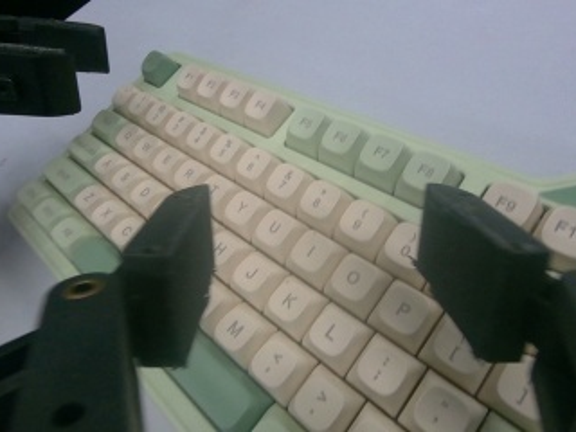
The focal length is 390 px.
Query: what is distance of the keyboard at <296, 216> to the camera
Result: ~15.5 cm
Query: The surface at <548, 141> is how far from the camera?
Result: ~17.2 cm
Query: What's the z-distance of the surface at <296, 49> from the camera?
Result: ~26.2 cm
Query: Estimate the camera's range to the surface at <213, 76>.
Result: ~20.3 cm
